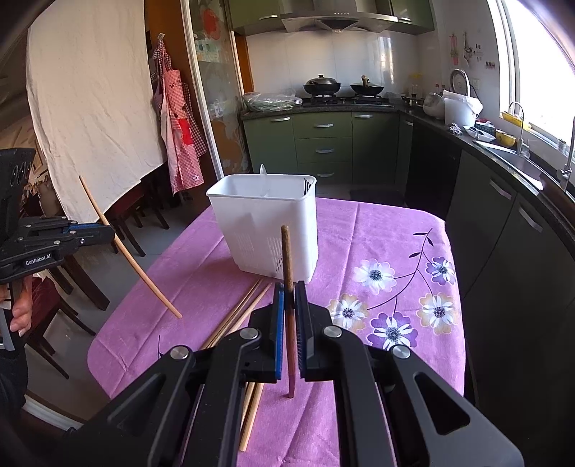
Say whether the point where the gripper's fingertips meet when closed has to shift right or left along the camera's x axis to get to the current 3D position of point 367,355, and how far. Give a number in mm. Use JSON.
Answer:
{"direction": "right", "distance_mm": 28}

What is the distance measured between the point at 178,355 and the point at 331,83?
198.3cm

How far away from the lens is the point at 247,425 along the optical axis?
184 mm

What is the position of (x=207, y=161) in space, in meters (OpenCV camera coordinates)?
(-0.481, -0.469, 1.260)

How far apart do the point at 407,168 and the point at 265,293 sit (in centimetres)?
159.3

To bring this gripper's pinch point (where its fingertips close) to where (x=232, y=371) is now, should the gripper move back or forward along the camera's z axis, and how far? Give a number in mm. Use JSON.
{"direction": "back", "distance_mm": 68}

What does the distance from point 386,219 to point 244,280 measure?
0.319m

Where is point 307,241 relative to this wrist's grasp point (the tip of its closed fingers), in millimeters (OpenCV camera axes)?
(28, -30, 160)

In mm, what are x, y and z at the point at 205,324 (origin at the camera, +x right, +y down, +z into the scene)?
(-124, 135, 308)

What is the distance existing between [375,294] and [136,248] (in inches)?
74.52

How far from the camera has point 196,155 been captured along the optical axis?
122.3cm

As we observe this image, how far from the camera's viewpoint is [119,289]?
4.449 ft

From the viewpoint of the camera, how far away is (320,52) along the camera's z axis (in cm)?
155.4

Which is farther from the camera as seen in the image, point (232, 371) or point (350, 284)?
point (350, 284)

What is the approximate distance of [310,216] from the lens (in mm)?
277

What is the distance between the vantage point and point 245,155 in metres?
1.805

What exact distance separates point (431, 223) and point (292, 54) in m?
2.111

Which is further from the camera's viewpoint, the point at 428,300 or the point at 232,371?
the point at 428,300

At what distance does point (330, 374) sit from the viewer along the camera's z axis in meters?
0.069

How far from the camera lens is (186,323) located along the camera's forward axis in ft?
1.020

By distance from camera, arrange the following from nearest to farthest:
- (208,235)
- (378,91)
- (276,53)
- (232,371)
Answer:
1. (232,371)
2. (208,235)
3. (378,91)
4. (276,53)

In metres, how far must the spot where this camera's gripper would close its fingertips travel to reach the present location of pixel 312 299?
0.205

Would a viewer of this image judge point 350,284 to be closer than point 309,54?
Yes

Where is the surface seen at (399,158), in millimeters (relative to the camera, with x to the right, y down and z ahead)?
(952, -658, 1588)

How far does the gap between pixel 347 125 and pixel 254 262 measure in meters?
1.604

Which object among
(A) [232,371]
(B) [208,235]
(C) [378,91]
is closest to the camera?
(A) [232,371]

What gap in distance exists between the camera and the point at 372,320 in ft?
0.908
